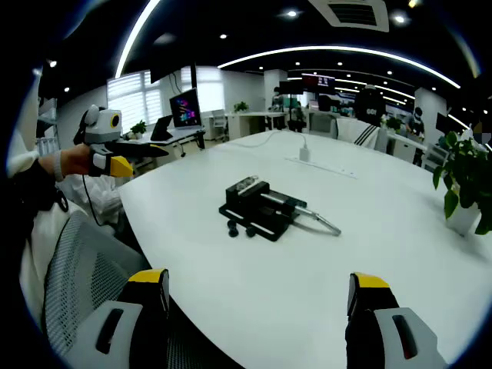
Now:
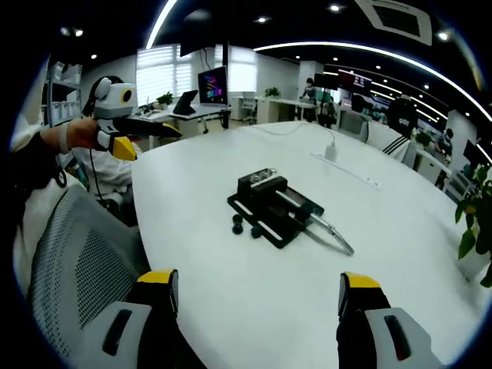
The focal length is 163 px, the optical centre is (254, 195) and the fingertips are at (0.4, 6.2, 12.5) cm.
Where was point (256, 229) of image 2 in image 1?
[250, 229]
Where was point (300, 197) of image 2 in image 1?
[283, 196]
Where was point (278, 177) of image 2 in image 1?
[261, 182]
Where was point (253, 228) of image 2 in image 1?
[247, 229]
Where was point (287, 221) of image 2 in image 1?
[275, 217]
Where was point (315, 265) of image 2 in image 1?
[308, 250]
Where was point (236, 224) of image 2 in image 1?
[232, 228]
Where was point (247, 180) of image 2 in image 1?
[233, 189]
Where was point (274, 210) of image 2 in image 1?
[262, 210]
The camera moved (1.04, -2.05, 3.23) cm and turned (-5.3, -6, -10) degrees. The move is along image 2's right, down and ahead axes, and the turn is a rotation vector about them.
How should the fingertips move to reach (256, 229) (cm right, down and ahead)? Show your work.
Match in image 1: (250, 229)
Lens distortion: small
With the camera's turn undone = (250, 229) rotated by (5.3, 6, 10) degrees = (262, 214)
Parallax in y = 214 - 229 = -15 px
Pixels from centre = 214 - 195 = 19 px
Depth = (focal length × move down - pixels from centre × move ahead) / parallax = (163 × (-2.05) - 19 × 3.23) / (-15) = (-334.15 - 61.37) / (-15) = -395.52 / (-15) = 26.4 cm
Right of the camera = (x - centre x) × depth / focal length = (256 - 254) × 26.4 / 163 = 0.3 cm
Down from the camera = (y - centre y) × depth / focal length = (229 - 195) × 26.4 / 163 = 5.5 cm
Offset = (right, down, depth) - fingertips = (0.3, 5.5, 26.4) - (0.4, 6.2, 12.5) = (-0.1, -0.7, 13.9) cm
Between the fingers? no
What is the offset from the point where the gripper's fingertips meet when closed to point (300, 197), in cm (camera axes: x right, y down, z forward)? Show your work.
Match in image 1: (283, 196)
Lens distortion: small
With the camera's turn undone = (283, 196) rotated by (5.3, 6, 10) degrees = (302, 187)
Parallax in y = 187 - 197 = -10 px
Pixels from centre = 187 - 195 = -8 px
Depth = (focal length × move down - pixels from centre × move ahead) / parallax = (163 × (-2.05) - (-8) × 3.23) / (-10) = (-334.15 - (-25.84)) / (-10) = -308.31 / (-10) = 30.8 cm
Right of the camera ≈ 9.0 cm
Down from the camera ≈ 0.5 cm
Offset = (right, down, depth) - fingertips = (9.0, 0.5, 30.8) - (0.4, 6.2, 12.5) = (8.6, -5.7, 18.3) cm
Between the fingers? no
